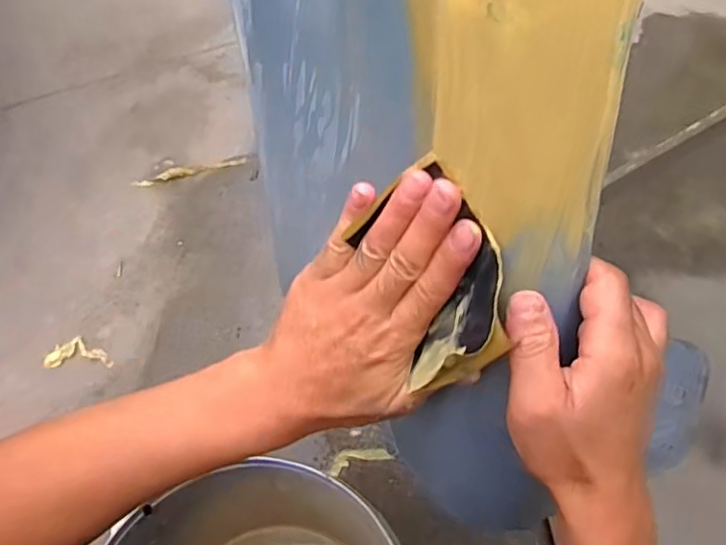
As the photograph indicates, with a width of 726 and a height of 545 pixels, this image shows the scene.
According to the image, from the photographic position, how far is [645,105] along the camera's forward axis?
4.733 feet

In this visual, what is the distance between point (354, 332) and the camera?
0.312m

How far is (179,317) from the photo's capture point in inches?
43.25

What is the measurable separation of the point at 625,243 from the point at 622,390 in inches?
37.79

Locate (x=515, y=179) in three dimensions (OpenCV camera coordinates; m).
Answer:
(0.067, -0.041, 0.266)

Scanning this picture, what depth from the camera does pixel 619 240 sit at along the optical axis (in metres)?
1.135

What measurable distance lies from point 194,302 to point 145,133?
487mm

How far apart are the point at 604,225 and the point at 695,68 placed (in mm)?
672

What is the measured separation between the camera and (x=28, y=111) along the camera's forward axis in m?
1.412

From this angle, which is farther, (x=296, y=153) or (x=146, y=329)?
(x=146, y=329)

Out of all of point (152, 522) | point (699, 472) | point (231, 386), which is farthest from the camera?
point (699, 472)

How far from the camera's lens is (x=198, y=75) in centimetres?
159.4

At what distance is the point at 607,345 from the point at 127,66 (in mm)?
1589

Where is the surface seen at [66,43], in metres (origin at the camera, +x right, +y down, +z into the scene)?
(-0.770, -0.591, 1.581)

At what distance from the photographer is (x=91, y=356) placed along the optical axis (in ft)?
3.400

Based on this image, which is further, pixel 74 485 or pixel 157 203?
pixel 157 203

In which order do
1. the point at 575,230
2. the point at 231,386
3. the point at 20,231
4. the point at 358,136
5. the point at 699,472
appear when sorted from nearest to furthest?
the point at 575,230
the point at 231,386
the point at 358,136
the point at 699,472
the point at 20,231

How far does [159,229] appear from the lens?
3.967 feet

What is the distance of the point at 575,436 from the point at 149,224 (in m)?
1.102

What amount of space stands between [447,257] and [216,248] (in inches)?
37.89

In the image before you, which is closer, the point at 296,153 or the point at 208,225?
the point at 296,153

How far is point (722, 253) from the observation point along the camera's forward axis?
1.145 metres

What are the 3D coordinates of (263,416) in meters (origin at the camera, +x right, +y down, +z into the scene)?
(-0.054, 0.079, 0.318)
